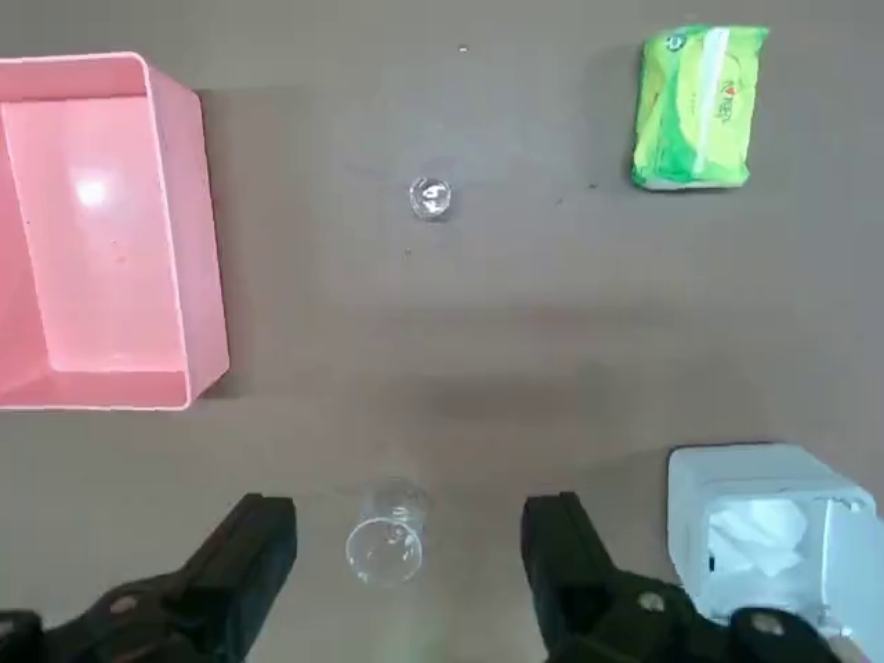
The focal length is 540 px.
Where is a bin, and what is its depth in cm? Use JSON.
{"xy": [112, 310], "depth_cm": 60.6}
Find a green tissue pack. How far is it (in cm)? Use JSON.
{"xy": [698, 68], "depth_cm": 44.8}
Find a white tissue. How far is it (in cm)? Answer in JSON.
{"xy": [753, 532], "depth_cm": 57.4}
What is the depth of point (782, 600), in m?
0.535
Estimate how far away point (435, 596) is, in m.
0.656
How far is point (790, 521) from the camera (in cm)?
55.1
